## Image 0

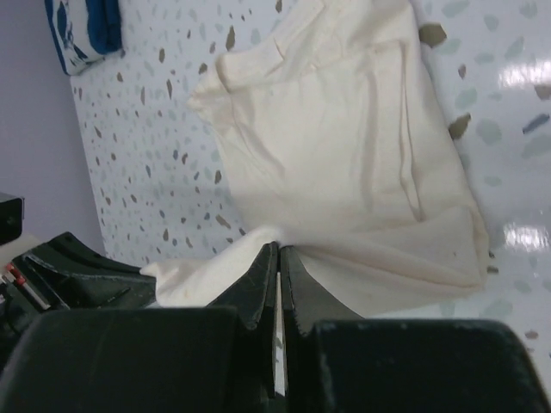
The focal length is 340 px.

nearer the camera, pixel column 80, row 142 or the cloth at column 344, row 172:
the cloth at column 344, row 172
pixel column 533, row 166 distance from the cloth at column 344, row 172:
141mm
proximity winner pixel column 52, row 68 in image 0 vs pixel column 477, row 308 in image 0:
pixel column 477, row 308 in image 0
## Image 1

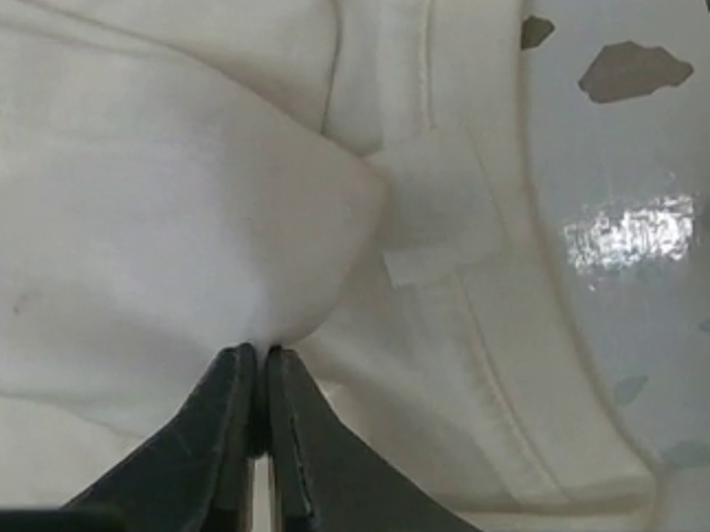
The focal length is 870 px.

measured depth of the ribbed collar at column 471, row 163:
189mm
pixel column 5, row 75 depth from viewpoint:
177mm
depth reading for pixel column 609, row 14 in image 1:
179mm
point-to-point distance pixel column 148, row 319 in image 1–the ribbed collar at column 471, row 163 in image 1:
77mm
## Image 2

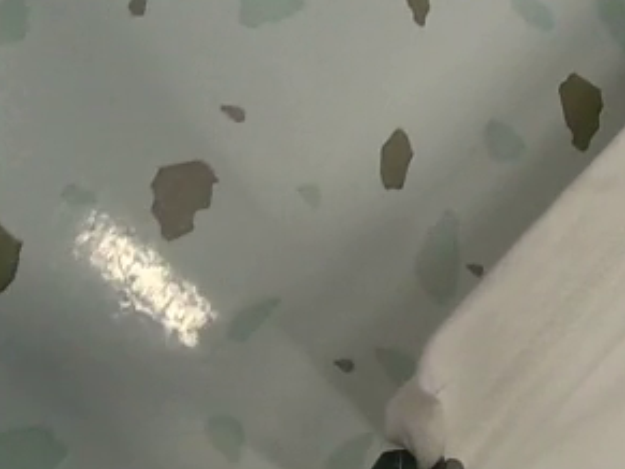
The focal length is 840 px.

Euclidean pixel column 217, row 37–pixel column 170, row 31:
9mm
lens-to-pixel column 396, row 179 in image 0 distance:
278mm
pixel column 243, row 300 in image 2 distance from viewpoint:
185mm
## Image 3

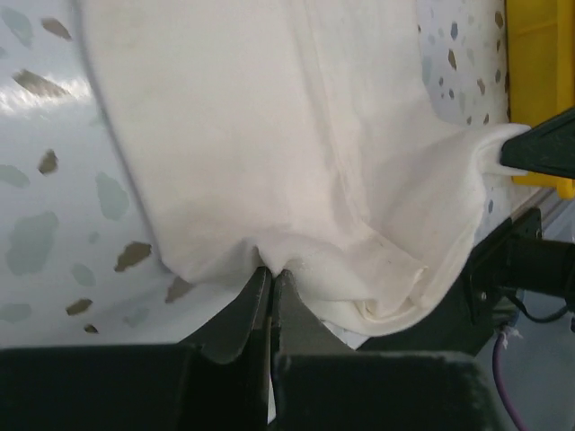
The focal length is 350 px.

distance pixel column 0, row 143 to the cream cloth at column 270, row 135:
125mm
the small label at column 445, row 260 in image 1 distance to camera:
196mm
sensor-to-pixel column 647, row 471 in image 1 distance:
206mm
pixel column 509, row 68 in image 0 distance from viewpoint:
221mm
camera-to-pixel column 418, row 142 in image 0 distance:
260mm
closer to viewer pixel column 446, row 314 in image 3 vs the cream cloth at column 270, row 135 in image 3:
the cream cloth at column 270, row 135 in image 3
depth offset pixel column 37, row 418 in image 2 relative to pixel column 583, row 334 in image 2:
-34mm
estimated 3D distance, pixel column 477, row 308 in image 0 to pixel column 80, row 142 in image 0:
770mm
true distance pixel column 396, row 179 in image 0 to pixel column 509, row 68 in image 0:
105mm
